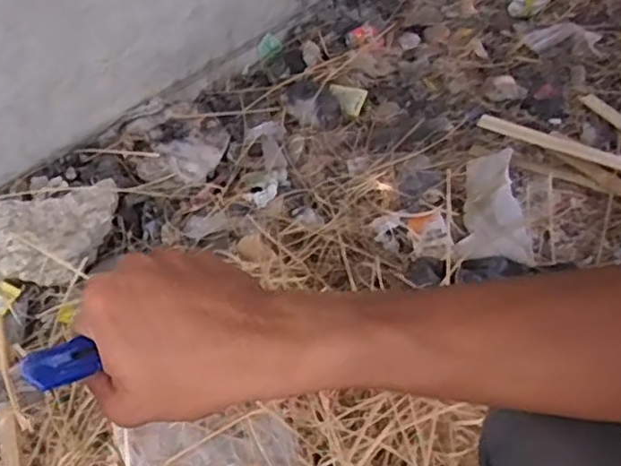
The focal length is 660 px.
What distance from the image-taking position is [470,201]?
3.746 feet

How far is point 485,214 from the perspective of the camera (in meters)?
1.133

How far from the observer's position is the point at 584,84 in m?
1.363

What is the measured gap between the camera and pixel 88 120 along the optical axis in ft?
4.148

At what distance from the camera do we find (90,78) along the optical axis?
48.83 inches

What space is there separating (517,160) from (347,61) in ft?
1.610

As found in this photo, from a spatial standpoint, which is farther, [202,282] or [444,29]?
[444,29]

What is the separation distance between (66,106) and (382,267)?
660 mm

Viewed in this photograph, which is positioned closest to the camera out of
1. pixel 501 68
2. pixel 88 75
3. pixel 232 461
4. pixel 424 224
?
pixel 232 461

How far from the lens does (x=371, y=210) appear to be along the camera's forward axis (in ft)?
3.708

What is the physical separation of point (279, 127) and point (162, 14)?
315 mm

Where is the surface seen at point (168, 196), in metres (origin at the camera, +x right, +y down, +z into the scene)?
(-0.259, -0.066, 1.202)

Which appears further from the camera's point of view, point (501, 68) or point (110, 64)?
point (501, 68)

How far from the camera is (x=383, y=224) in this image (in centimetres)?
109.6

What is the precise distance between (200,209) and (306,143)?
0.253m

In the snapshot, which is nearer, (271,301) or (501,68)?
(271,301)

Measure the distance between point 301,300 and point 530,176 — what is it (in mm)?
921

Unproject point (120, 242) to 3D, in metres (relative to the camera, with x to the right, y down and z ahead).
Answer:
(-0.329, 0.016, 1.134)

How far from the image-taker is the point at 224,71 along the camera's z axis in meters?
1.440

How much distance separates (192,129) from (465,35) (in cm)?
68.0

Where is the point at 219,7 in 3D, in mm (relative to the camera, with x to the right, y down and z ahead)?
(-185, -461, 1348)

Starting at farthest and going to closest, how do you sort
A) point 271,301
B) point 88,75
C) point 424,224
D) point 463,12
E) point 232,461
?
point 463,12 > point 88,75 > point 424,224 > point 232,461 > point 271,301

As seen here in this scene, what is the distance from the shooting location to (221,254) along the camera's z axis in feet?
3.263
